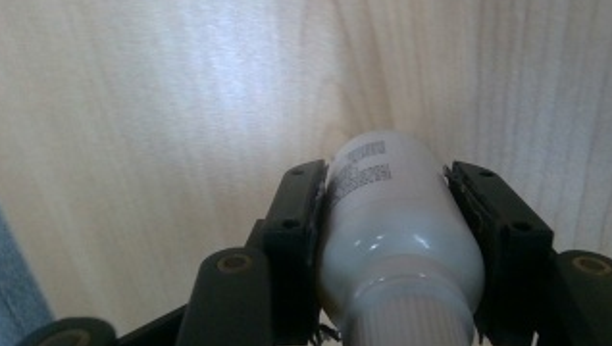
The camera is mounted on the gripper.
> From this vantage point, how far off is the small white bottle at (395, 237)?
7.2 cm or so.
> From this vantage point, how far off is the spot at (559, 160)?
13.1 cm or so.
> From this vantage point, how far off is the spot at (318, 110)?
13.4 cm or so.
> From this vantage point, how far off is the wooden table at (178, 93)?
13.7 cm or so.
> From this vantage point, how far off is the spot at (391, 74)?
12.7 cm or so.
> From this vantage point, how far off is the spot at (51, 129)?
14.7 cm or so.
